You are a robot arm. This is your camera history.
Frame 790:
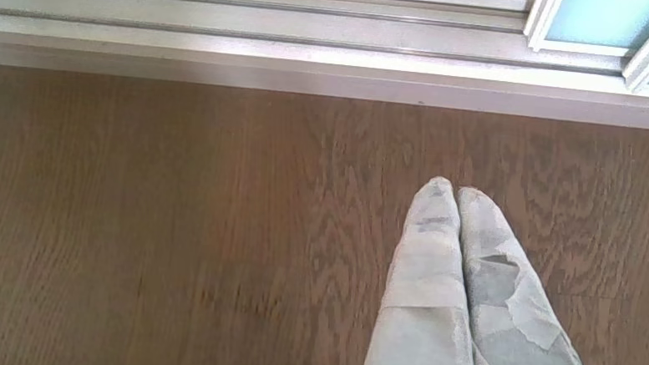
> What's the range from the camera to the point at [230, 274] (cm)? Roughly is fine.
63
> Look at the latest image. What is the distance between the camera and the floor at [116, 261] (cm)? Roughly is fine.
65
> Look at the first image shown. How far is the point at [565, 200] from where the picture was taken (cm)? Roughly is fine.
60
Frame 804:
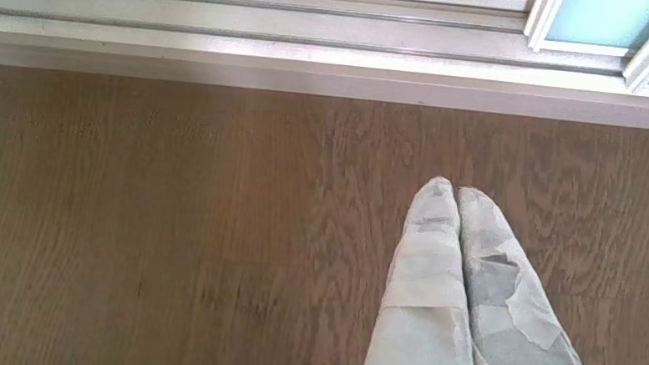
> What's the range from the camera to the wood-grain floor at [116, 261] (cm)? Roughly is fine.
65
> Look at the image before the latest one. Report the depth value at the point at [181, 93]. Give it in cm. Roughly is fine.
70
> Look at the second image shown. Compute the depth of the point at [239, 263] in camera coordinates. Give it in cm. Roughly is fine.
63
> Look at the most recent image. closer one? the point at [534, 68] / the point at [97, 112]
point at [534, 68]
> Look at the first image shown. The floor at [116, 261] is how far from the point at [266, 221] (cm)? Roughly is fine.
18
